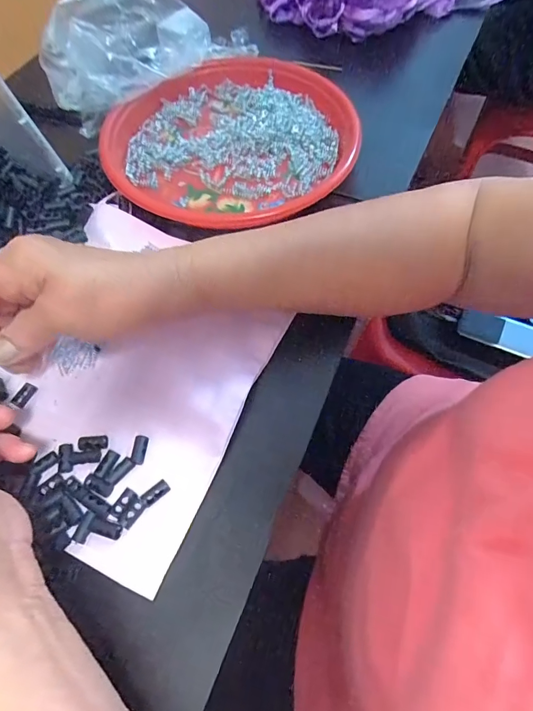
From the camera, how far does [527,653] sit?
0.549 ft

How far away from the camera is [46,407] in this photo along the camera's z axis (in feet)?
0.99

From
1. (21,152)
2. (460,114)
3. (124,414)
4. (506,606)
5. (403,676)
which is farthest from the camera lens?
(460,114)

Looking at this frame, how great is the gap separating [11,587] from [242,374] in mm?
174

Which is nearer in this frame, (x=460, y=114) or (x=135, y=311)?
(x=135, y=311)

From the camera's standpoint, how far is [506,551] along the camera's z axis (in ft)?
0.65

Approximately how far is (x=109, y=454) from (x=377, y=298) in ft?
0.71

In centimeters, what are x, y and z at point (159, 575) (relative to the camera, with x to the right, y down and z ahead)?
(-6.4, 13.2, 24.6)

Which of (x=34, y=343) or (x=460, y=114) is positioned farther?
(x=460, y=114)

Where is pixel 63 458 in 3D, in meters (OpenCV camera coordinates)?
(-0.136, 0.069, 0.276)

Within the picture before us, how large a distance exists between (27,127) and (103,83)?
0.321 ft

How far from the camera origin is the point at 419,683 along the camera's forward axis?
0.661ft

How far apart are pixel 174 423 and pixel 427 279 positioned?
0.21 m

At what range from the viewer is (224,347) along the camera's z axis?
295 millimetres

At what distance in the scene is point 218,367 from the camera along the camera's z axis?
295 mm

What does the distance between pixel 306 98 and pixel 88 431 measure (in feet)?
1.26

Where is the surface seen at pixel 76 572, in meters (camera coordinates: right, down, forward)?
(-0.114, 0.130, 0.247)

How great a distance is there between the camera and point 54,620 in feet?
0.65

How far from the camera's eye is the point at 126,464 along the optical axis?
270mm

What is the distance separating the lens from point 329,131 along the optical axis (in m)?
0.40

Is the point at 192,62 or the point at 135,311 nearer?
the point at 135,311

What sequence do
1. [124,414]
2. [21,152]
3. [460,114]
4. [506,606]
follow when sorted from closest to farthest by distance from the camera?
[506,606]
[124,414]
[21,152]
[460,114]

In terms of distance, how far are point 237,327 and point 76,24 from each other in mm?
324
